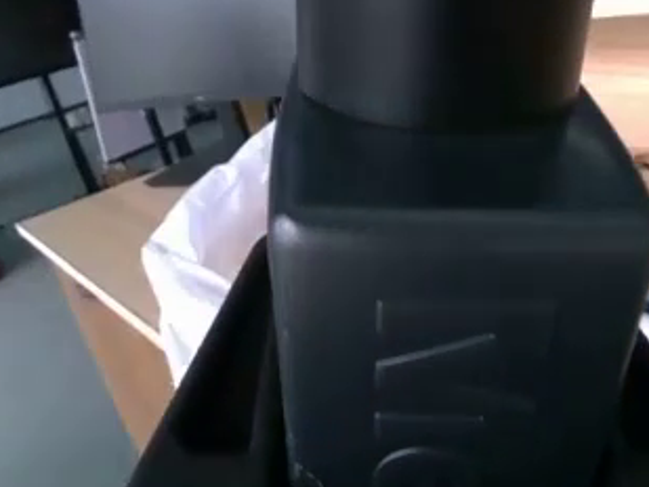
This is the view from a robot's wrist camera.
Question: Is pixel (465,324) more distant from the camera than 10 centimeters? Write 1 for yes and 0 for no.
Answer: 0

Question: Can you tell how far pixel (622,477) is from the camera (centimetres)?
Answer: About 7.6 centimeters.

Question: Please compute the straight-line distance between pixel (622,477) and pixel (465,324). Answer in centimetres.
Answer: About 3.1 centimeters.

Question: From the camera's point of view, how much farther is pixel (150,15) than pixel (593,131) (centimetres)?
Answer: About 102.6 centimeters.

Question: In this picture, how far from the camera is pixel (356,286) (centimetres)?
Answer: About 6.2 centimeters.

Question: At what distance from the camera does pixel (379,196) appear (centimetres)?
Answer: About 6.1 centimeters.

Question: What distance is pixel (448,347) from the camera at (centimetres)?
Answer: About 6.5 centimeters.

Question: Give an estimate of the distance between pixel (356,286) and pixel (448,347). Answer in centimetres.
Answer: About 1.1 centimeters.

